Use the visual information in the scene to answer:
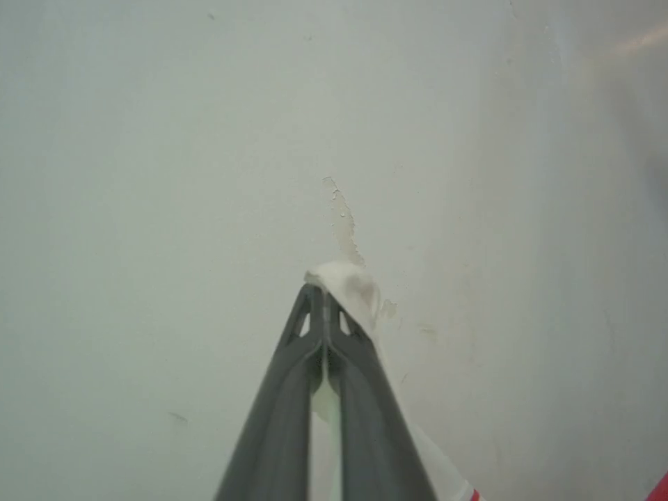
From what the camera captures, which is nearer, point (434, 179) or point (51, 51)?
point (51, 51)

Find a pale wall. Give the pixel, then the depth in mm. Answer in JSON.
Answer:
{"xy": [99, 175], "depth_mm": 296}

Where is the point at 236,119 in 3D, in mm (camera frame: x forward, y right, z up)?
(335, -97, 130)

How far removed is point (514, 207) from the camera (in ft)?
1.43

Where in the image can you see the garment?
(350,285)

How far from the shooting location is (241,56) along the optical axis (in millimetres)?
342

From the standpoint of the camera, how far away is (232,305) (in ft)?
1.04

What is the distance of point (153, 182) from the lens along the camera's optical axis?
30.9cm

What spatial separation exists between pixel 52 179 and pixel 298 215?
0.22m

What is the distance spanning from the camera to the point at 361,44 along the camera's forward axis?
39.0 centimetres

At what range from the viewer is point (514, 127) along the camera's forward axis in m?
0.45

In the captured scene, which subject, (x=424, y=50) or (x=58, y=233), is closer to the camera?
(x=58, y=233)

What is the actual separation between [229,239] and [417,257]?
203mm

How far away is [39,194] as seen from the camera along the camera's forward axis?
0.28m

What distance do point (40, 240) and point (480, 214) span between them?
449 mm

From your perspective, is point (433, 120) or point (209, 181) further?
point (433, 120)

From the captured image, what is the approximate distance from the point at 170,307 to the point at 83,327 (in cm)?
6.8

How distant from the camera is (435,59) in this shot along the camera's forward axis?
420mm

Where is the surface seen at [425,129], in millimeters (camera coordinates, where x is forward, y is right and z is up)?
(407, 109, 146)
